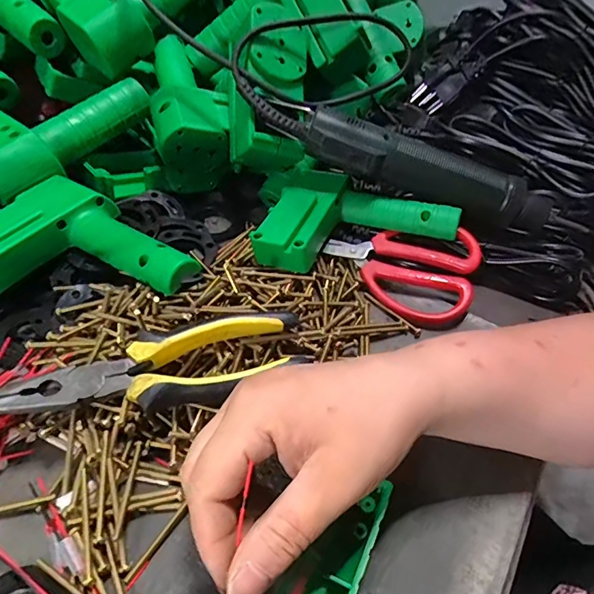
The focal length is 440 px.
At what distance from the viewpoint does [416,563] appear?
220mm

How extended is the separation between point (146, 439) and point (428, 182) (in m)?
0.285

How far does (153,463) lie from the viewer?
26.0cm

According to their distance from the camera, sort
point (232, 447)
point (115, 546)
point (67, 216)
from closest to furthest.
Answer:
1. point (232, 447)
2. point (115, 546)
3. point (67, 216)

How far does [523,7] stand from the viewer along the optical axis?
0.433m

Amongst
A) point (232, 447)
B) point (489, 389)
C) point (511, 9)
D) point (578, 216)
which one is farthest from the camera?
point (511, 9)

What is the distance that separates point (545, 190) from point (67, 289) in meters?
0.388

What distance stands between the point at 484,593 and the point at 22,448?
0.893ft

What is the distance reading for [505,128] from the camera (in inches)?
16.51

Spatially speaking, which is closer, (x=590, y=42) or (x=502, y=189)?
(x=502, y=189)

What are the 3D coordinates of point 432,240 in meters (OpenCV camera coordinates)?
(0.113, -0.046, 0.362)

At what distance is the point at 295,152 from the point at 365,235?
9.3cm

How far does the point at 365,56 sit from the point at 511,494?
38.8 cm

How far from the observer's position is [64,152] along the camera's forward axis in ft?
1.270

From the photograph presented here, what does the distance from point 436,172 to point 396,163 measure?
1.30 inches

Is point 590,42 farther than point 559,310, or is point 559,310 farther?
point 590,42

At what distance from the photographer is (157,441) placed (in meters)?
0.262

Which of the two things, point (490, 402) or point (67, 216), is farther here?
point (67, 216)

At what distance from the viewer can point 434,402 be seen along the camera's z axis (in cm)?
19.0

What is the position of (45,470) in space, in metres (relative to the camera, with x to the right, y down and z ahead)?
(-0.144, 0.101, 0.264)

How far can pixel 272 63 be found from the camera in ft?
1.214

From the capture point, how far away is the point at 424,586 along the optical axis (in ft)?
0.698

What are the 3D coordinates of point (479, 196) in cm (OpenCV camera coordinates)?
(15.3, -8.3, 36.4)
